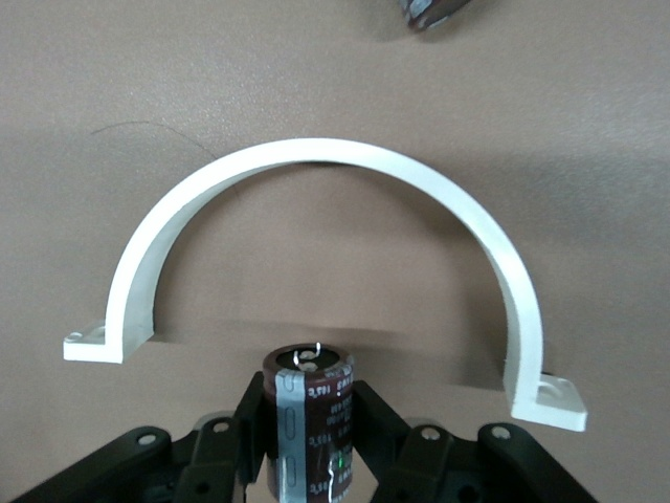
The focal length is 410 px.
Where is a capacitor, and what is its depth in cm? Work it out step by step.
Pixel: (310, 419)
Edge pixels: (270, 422), (352, 422)
Apparent size = 352 - 270 = 82 px
True size: about 2.7 cm
Depth = focal length * true size / apparent size = 410 * 2.7 / 82 = 13.5 cm
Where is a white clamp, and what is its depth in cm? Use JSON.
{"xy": [314, 150], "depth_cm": 13.3}
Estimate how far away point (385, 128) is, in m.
0.149
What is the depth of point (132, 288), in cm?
15.0
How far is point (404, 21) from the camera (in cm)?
14.0
